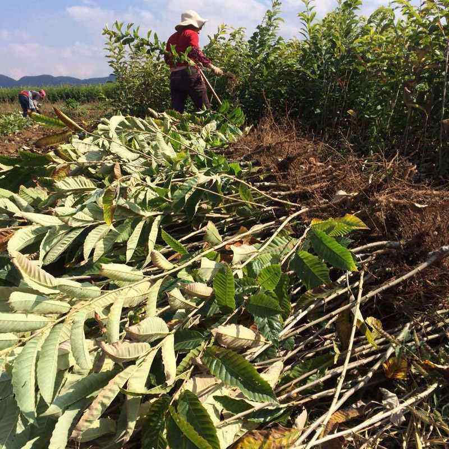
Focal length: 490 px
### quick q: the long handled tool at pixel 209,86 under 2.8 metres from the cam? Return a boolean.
False

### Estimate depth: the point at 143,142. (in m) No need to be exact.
3.78 metres.

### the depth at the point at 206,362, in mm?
2621 millimetres.

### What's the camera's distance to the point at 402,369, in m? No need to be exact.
2.87 metres.

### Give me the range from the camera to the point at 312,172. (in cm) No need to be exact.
351 centimetres.

